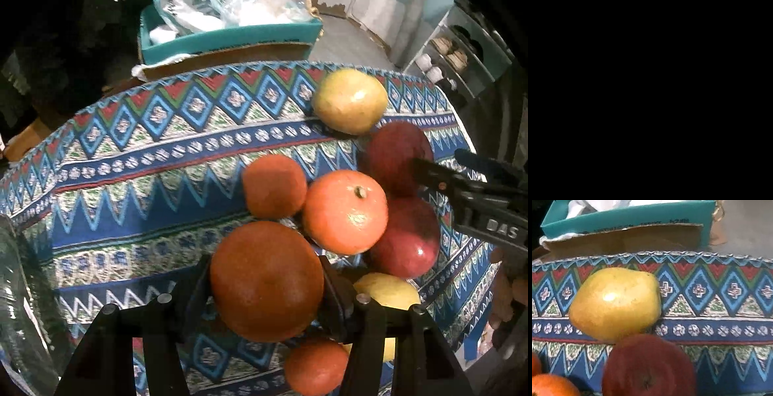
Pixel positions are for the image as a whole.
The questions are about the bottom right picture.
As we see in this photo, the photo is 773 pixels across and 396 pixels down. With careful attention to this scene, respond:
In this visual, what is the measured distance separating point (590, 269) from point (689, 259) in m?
0.109

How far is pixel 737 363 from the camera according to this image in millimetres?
168

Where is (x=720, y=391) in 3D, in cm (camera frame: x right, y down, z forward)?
(5.9, 8.0, 15.7)

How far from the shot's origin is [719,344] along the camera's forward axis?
179 mm

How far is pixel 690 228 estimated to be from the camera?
0.389 m

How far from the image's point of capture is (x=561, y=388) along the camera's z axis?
5.21 inches

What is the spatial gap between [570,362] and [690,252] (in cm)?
17.3

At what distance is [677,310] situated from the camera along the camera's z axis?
198 millimetres

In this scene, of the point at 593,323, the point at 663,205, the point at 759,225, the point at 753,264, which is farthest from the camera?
the point at 759,225

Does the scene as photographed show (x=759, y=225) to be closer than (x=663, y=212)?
No

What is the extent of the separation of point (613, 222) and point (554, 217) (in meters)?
0.159

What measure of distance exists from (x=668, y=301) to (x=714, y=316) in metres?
0.048

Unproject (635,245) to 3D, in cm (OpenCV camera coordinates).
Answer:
(-3.7, -11.1, 42.1)

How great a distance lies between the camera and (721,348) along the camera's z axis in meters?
0.177

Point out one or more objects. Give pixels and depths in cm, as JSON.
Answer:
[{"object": "red apples", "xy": [649, 383], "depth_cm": 11.3}, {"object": "teal box", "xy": [628, 216], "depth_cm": 35.9}]

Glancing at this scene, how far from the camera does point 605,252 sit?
1.405 ft

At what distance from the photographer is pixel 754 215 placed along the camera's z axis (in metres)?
0.971

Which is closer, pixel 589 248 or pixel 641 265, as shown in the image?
pixel 641 265
